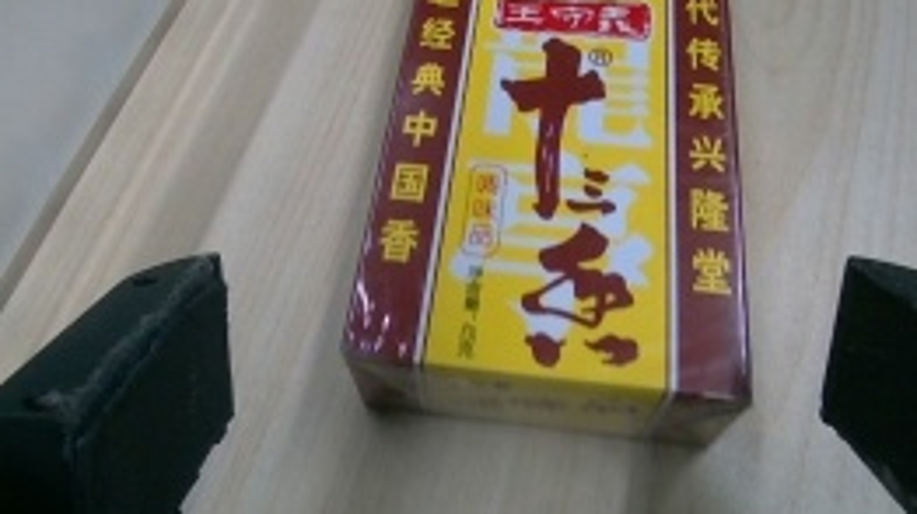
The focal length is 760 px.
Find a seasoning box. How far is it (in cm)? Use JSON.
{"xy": [547, 309], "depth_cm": 11.3}
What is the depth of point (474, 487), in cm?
12.5
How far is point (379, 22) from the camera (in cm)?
17.5
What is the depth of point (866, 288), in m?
0.088
